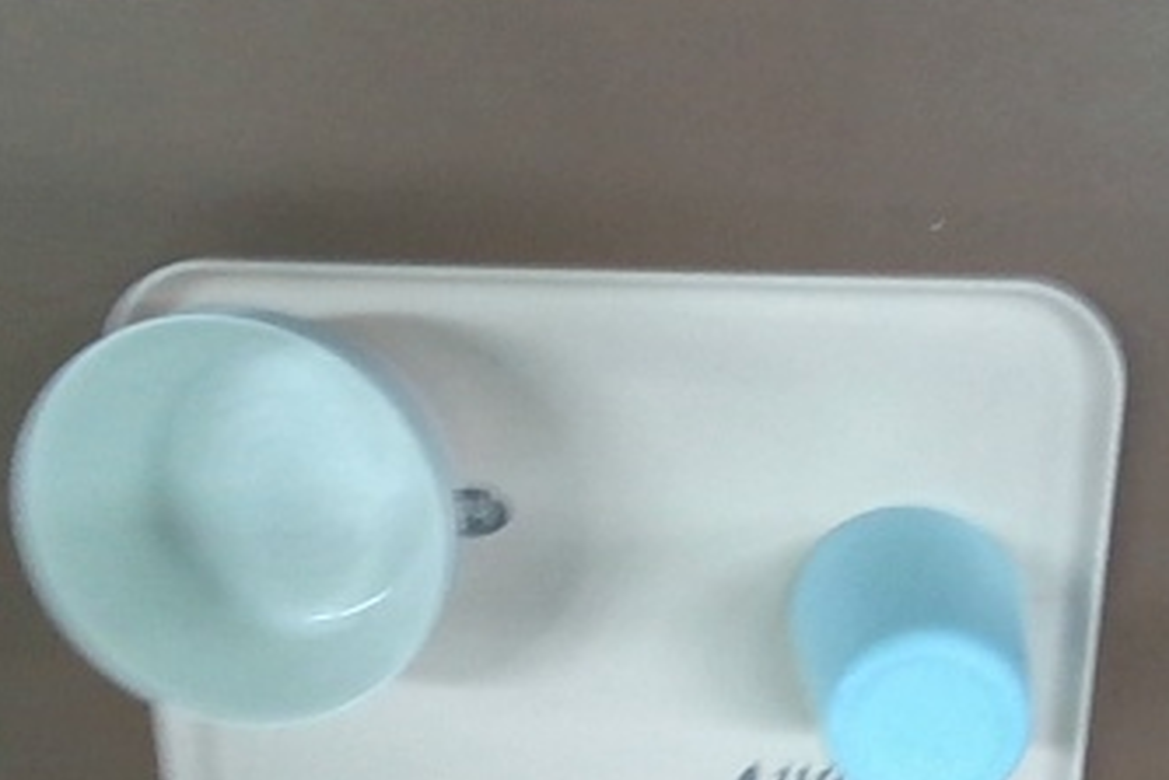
the pale bowl near (225, 515), width
Reply in plain English. Answer: I'd say 4.8 inches.
